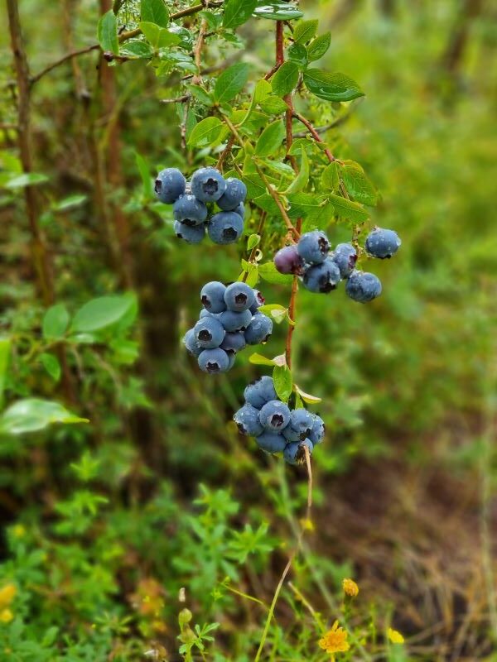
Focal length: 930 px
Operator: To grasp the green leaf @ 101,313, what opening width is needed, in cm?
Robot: 1.7
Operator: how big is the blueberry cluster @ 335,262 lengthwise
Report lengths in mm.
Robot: 50
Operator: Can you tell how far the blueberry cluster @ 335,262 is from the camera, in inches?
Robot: 15.4
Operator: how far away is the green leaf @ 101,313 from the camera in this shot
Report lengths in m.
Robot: 0.527
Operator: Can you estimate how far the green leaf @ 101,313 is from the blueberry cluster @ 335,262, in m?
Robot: 0.182
